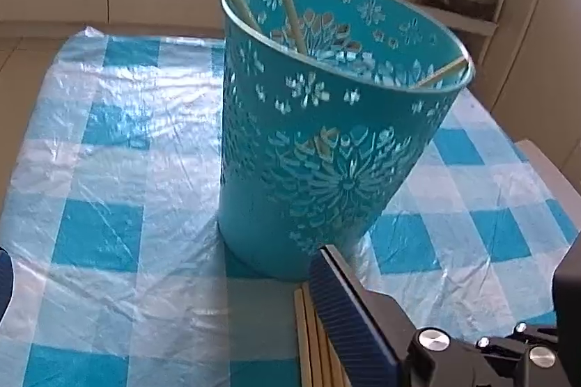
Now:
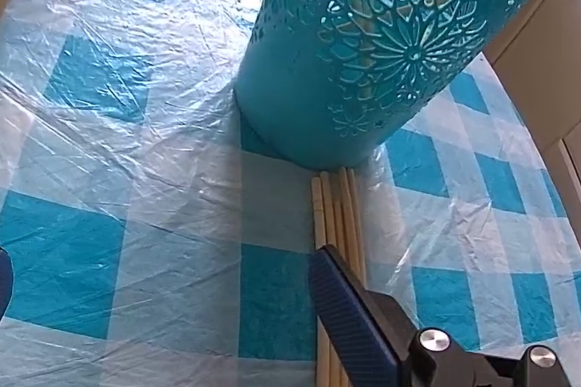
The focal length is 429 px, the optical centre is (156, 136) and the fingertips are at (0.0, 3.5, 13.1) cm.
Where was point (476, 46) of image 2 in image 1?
[410, 157]
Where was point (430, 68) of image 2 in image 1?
[368, 189]
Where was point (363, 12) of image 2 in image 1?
[291, 161]
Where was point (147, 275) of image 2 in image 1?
out of view
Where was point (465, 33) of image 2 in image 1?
[392, 154]
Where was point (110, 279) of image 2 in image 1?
out of view
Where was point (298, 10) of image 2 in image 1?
[242, 162]
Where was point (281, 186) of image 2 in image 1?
[264, 304]
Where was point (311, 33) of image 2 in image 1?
[257, 180]
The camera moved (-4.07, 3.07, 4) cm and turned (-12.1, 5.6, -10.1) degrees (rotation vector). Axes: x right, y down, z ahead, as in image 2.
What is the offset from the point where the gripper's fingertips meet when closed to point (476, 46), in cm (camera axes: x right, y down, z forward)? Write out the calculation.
Same point in image 1: (410, 157)
Lens distortion: too large to triangulate
Depth by eye: about 14.9 cm
Right of the camera: about 14.3 cm
Down from the camera: about -4.0 cm
From the fingertips = (right, down, depth) - fingertips = (14.3, -4.0, 14.9) - (0.0, 3.5, 13.1) = (14.3, -7.5, 1.8) cm
Between the fingers? no
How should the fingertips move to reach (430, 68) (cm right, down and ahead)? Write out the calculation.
Same point in image 1: (368, 189)
Lens distortion: too large to triangulate
Depth by eye: about 16.2 cm
Right of the camera: about 12.2 cm
Down from the camera: about -3.0 cm
From the fingertips = (right, down, depth) - fingertips = (12.2, -3.0, 16.2) - (0.0, 3.5, 13.1) = (12.2, -6.5, 3.1) cm
Between the fingers? no
